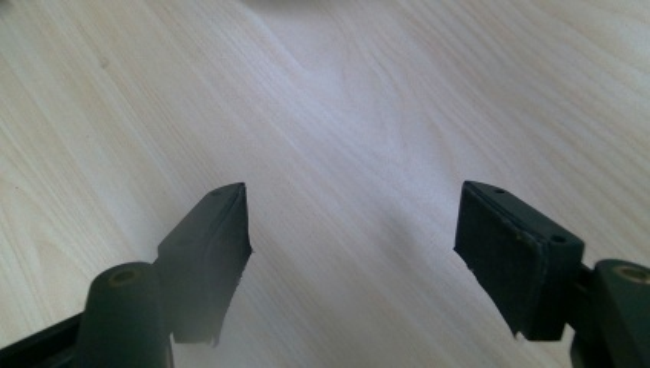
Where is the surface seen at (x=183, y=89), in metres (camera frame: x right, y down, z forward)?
(-0.074, -0.050, 0.175)

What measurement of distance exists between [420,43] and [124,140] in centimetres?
16.1

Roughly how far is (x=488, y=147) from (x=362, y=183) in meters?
0.062

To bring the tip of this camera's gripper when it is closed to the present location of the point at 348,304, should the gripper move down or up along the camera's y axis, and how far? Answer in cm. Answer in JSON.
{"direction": "down", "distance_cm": 4.9}

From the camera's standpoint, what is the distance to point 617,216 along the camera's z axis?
14.8cm

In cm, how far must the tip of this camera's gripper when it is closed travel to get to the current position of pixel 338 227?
4.8

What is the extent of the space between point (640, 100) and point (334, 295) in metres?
0.170

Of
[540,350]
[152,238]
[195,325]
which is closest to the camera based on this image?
[195,325]

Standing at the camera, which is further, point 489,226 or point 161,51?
point 161,51

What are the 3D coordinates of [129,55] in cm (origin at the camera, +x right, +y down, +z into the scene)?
(-10.7, -7.0, 18.1)

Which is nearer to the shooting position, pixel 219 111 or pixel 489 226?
pixel 489 226

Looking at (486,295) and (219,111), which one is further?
(219,111)

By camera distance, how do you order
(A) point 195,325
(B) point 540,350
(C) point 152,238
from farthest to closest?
(C) point 152,238 > (B) point 540,350 > (A) point 195,325

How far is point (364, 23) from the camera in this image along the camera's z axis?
0.565 ft

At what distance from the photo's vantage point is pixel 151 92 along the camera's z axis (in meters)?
0.177

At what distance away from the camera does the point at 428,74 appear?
0.543 feet

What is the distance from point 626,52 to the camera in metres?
0.160

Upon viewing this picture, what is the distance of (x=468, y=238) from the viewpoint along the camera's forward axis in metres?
0.095

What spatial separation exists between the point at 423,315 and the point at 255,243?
0.084m

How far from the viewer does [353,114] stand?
0.165 metres

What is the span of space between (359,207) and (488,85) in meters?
0.087

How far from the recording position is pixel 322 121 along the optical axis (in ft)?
0.545

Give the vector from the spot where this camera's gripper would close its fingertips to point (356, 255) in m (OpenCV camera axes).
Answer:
(0.006, 0.027, 0.043)

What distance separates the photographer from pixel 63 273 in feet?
0.540

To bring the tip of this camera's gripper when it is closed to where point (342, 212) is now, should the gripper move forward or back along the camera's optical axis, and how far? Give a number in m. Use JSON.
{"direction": "forward", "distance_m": 0.046}

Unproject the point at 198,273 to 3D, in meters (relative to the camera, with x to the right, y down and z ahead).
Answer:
(-0.025, 0.018, 0.067)

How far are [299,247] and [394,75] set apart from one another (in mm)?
97
